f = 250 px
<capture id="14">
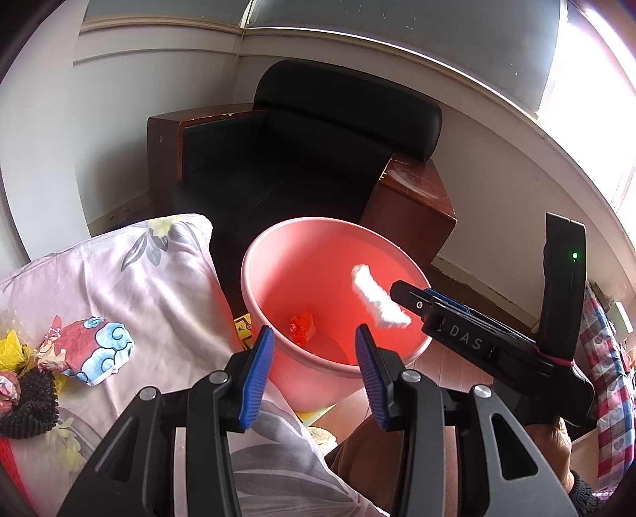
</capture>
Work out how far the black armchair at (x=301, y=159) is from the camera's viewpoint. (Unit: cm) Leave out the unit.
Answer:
88.4
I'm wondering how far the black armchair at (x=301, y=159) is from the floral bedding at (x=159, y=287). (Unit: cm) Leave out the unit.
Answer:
80.8
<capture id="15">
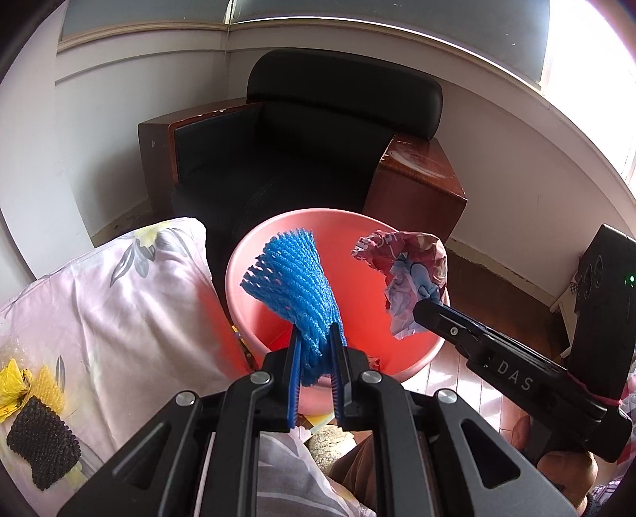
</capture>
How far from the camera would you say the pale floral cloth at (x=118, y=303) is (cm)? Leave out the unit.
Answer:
19.5
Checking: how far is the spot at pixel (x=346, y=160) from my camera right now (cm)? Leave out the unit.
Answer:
81.0
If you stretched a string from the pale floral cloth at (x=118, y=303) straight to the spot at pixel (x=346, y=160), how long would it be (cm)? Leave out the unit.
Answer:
81.1
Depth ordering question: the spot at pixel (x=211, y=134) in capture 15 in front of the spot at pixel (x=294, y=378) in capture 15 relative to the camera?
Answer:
nope
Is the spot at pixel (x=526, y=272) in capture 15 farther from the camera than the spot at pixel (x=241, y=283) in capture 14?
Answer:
yep
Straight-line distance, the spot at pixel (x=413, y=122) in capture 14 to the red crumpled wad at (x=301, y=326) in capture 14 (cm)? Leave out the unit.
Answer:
84.0
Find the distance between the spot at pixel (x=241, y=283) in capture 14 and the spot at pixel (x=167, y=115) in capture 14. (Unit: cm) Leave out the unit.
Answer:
71.7
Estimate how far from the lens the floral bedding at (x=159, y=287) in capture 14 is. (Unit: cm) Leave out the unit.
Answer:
22.2
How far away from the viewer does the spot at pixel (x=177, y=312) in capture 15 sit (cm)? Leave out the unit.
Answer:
20.3
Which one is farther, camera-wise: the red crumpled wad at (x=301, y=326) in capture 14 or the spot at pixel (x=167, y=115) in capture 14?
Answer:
spot at pixel (x=167, y=115) in capture 14
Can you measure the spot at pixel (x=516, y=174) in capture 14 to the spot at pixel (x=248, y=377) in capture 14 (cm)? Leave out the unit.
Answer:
128.3
